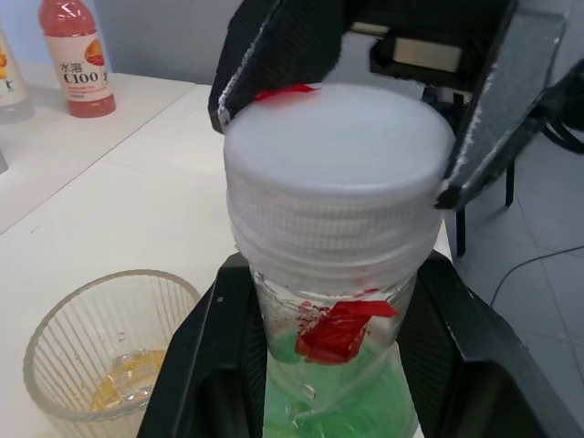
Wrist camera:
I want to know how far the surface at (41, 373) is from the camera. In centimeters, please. around 14.0 cm
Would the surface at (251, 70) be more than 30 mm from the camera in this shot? yes
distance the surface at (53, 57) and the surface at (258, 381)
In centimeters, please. around 55.8 cm
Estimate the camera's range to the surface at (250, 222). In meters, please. around 0.057 m
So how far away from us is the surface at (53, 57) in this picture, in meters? around 0.464 m
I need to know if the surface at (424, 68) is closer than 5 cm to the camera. no
